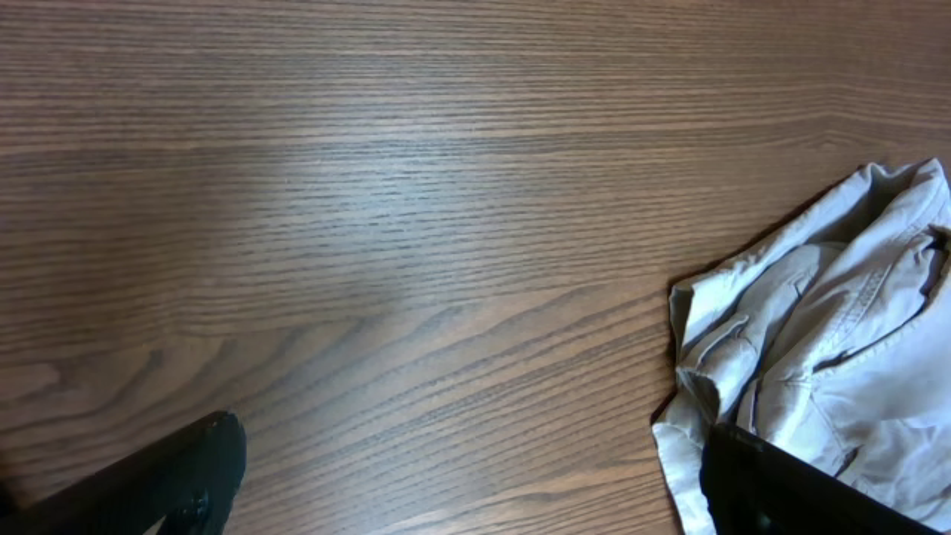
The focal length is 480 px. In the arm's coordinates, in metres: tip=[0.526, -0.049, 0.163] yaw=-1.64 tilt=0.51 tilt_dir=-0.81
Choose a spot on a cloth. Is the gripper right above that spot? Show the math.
Cloth: pixel (813, 321)
Spot straight below the gripper: (360, 307)
Offset right in the image ≈ 0.318 m
Offset up in the image ≈ -0.024 m
Image right, in the arm's axes = (cos(yaw), sin(yaw)) = (cos(-1.64), sin(-1.64)) = (-0.069, -0.998)
Image up, in the arm's axes = (-sin(yaw), cos(yaw)) = (0.998, -0.069)
Move = offset right × image right + offset up × image up = 0.318 × (-0.069, -0.998) + (-0.024) × (0.998, -0.069) = (-0.046, -0.316) m
Target = tip + move = (0.526, -0.049) + (-0.046, -0.316) = (0.480, -0.365) m
Length of the move = √((-0.046)² + (-0.316)²) = 0.319 m
Lined up (within 0.02 m)? 0.319 ≥ 0.02, so no
